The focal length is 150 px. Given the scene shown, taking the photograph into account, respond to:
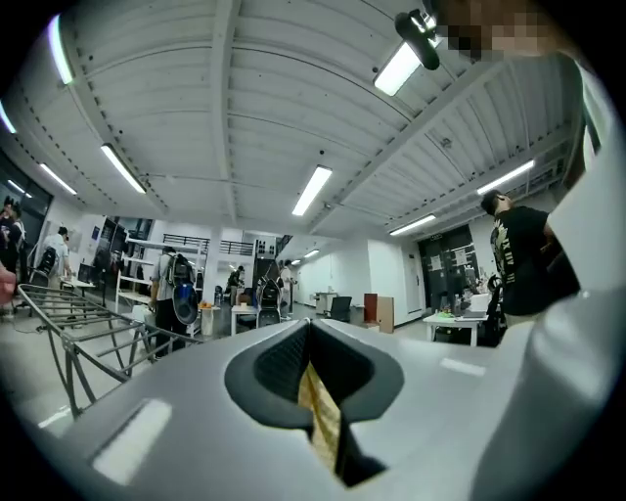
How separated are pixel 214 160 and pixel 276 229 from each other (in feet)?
7.522

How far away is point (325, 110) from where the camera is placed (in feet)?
3.989

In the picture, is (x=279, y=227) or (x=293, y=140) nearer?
(x=293, y=140)

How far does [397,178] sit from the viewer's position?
7.050 feet

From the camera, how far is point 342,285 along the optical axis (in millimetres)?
4373

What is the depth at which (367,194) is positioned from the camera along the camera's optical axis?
2.660 m

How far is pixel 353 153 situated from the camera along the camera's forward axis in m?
1.757

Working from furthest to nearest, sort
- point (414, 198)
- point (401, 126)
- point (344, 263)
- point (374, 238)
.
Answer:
point (344, 263), point (374, 238), point (414, 198), point (401, 126)

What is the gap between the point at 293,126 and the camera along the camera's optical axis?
1425mm

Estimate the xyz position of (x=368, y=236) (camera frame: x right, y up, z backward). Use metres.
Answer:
(1.598, 0.261, -3.743)

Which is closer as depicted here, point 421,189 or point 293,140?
point 293,140

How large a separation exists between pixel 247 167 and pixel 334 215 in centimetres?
219.5

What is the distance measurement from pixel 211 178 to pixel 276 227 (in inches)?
79.51

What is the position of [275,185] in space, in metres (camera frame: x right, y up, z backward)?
(-0.576, 1.076, -2.475)

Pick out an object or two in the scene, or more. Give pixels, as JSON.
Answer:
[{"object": "rack", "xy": [68, 324]}, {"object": "cloth", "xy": [322, 416]}]

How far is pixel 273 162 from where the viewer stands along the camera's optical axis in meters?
1.977

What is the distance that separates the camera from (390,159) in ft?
5.215

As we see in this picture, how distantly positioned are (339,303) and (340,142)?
299.7cm
